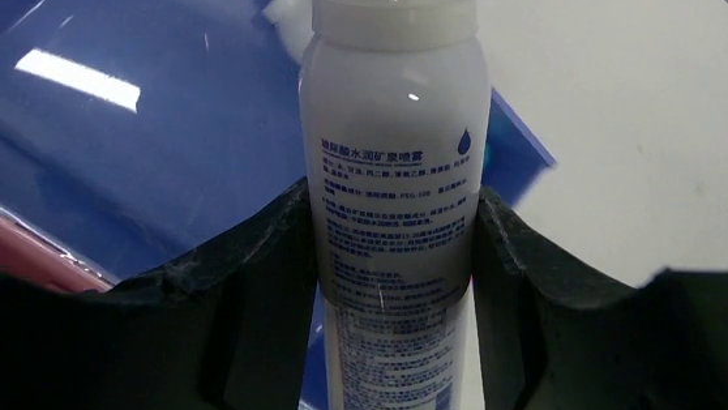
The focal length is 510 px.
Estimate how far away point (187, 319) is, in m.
0.061
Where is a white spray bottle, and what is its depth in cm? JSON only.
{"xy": [394, 80], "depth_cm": 9.8}
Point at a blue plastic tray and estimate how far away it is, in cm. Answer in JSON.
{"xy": [119, 146], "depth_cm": 24.7}
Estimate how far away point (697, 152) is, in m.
0.427
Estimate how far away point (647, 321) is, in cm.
4.0
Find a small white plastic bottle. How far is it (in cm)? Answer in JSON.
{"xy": [393, 251], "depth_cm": 11.4}
